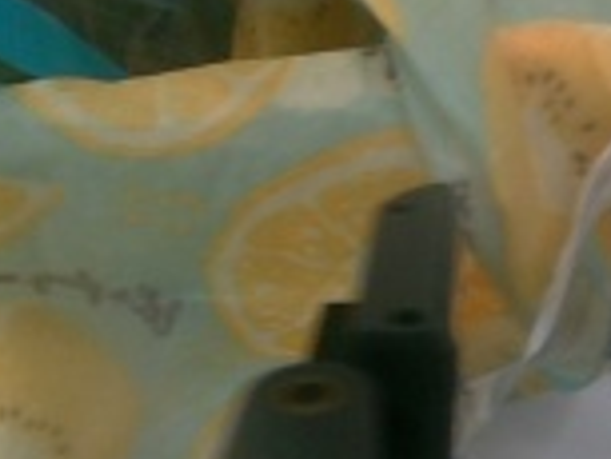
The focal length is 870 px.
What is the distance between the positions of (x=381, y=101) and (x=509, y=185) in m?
0.021

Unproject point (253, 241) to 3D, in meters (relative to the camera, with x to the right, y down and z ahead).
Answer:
(-0.006, 0.001, 0.113)

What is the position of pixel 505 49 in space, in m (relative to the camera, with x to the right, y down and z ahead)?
(0.029, -0.026, 0.122)

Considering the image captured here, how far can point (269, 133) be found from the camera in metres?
0.107

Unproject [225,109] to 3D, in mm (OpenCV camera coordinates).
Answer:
(-9, -14, 104)

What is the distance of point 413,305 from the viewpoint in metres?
0.078

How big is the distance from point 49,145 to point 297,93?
29 mm

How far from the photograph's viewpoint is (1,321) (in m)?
0.098

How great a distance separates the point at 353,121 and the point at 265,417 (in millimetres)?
52

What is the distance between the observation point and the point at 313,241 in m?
0.116

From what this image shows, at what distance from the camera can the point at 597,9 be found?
12.7cm

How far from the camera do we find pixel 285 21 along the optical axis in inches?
6.32

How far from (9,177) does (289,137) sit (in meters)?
0.032

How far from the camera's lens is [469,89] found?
0.115 metres

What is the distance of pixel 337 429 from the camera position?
67 millimetres

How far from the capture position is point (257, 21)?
0.163 m
